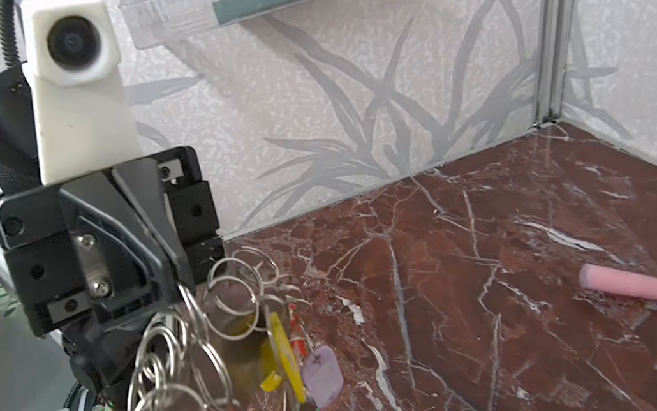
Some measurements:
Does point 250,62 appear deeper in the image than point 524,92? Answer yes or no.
no

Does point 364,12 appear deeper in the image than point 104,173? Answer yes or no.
yes

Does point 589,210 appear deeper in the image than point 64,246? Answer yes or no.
yes

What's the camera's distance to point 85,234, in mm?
Approximately 172 millimeters.

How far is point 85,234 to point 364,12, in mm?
That's roughly 632 millimeters.

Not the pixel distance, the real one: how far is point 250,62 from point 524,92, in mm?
I'd say 516 millimeters.

